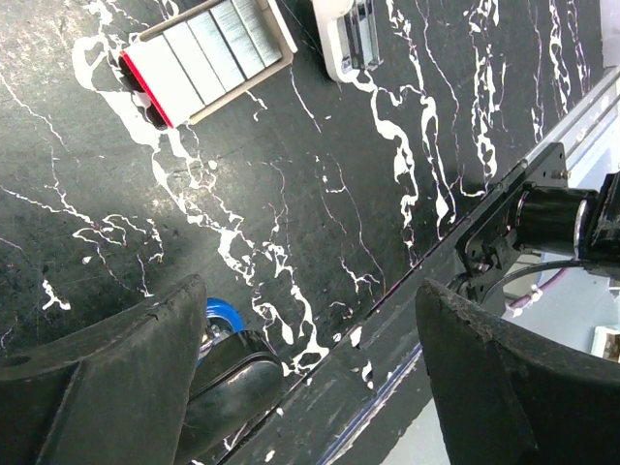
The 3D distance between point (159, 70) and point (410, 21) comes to 18.2 cm.
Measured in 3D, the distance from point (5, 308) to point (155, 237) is 6.4 cm.
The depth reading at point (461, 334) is 10.2 cm.
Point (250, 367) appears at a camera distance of 16.7 cm.
